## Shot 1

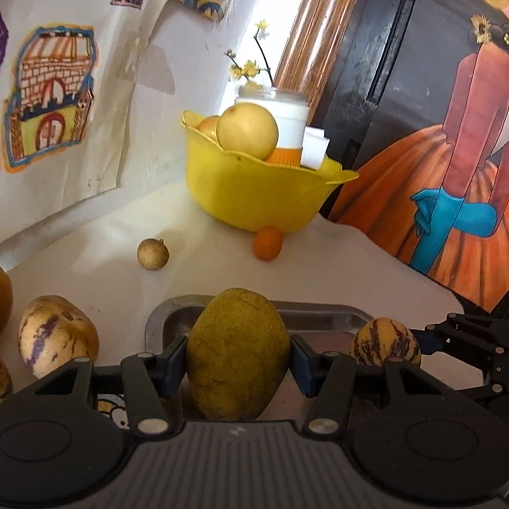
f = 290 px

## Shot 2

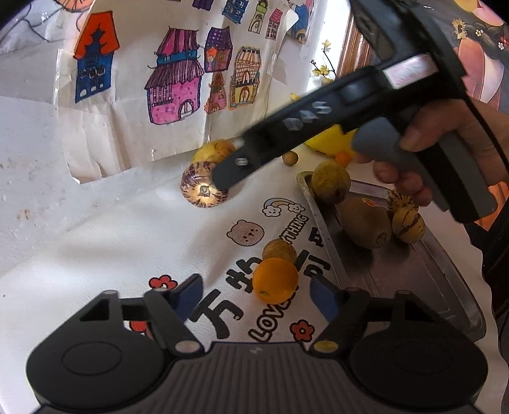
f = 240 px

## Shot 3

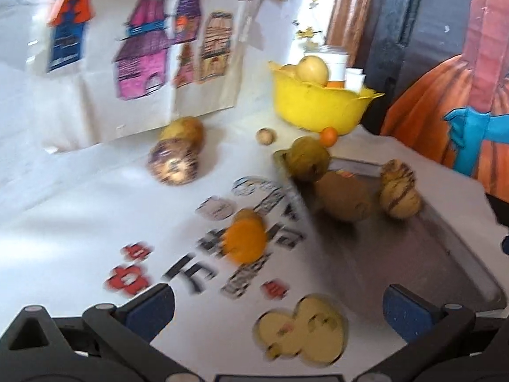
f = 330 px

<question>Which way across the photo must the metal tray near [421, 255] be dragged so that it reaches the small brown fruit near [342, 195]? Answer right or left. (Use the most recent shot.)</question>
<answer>left</answer>
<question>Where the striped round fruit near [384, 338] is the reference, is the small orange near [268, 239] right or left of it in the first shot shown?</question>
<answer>left</answer>
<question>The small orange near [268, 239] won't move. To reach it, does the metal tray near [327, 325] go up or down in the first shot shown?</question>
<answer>up</answer>
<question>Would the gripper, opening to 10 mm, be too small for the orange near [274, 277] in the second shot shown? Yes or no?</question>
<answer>yes</answer>
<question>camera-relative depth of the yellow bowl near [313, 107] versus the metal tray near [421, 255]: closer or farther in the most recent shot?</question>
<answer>farther</answer>
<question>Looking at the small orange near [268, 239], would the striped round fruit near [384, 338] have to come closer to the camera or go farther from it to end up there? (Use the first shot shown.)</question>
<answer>farther</answer>
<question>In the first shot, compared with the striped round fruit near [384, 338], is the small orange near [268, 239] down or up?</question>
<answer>up</answer>
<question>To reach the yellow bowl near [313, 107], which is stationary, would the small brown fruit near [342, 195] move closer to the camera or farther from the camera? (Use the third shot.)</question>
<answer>farther</answer>
